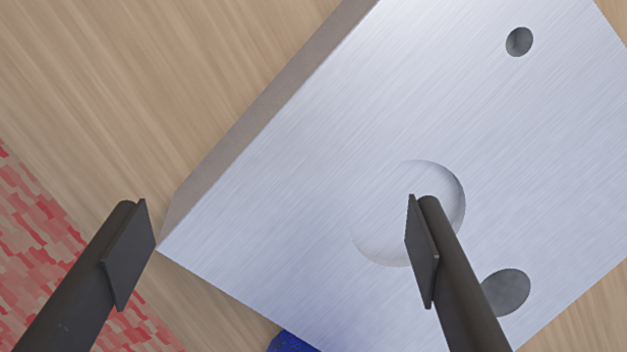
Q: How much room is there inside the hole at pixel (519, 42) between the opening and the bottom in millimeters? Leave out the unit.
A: 10
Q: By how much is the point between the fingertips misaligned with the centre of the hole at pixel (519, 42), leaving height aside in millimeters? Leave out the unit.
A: 99
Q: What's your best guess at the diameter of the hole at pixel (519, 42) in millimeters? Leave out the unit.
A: 11
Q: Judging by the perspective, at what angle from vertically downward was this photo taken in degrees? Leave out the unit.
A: 26
